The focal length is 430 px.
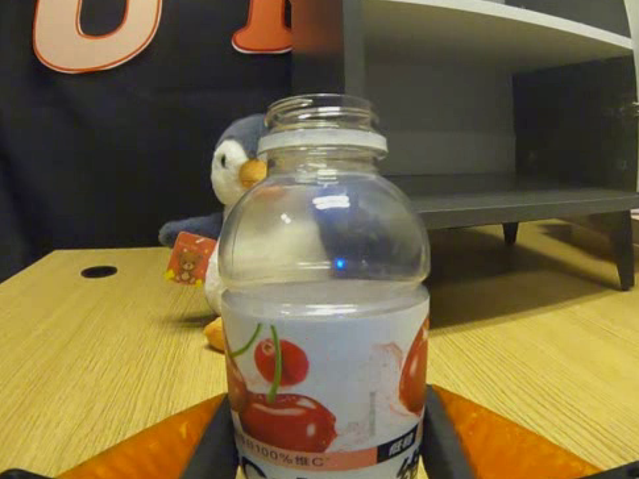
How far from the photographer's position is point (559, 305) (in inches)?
16.17

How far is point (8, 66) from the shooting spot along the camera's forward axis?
0.592 m

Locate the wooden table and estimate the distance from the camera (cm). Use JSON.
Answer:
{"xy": [9, 375], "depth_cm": 29.0}

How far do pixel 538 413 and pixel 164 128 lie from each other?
0.701m

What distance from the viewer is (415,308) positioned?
0.350ft

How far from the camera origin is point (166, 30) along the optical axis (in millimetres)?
622

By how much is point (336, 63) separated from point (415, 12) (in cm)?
8.9

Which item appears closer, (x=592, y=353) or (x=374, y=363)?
(x=374, y=363)

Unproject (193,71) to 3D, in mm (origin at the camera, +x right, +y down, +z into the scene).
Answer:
(-221, -326, 652)

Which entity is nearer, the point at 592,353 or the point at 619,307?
the point at 592,353

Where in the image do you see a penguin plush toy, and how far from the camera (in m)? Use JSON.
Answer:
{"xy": [239, 169], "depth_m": 0.343}

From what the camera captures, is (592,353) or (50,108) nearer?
(592,353)

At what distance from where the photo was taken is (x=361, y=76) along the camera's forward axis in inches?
11.22

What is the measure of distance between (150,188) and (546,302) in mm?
651

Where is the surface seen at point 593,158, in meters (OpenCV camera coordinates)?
(0.343, -0.108, 0.438)

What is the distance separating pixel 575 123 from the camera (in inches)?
18.05

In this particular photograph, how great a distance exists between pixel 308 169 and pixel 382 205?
0.023 metres

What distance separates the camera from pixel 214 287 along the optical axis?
1.288ft

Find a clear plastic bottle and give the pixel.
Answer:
(324, 346)

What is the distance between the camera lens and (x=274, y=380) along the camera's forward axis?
0.335 feet
